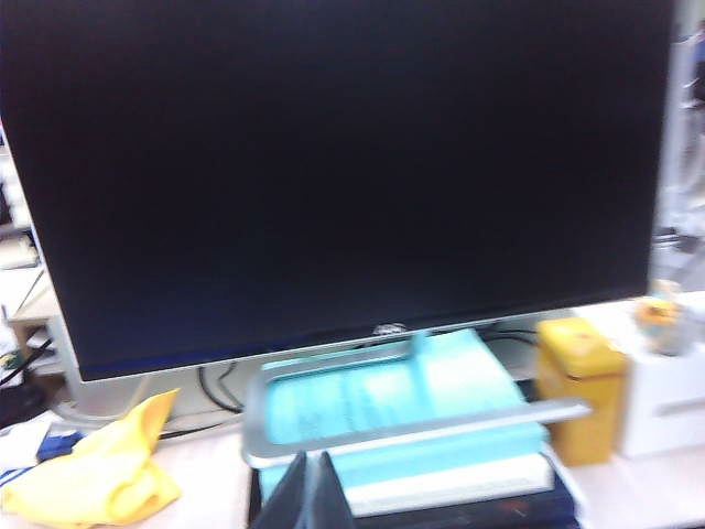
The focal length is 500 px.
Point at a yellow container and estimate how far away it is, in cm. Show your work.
Position in the image: (581, 364)
Edges: (579, 464), (582, 319)
Size in pixels = √((582 - 579)² + (464 - 319)²) = 145 px
Physical size ≈ 15.1 cm
Depth = focal length · physical size / size in pixels = 500 · 15.1 / 145 = 52.1 cm
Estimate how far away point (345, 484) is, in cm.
43.5
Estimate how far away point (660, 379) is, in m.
0.512
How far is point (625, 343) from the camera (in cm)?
51.5
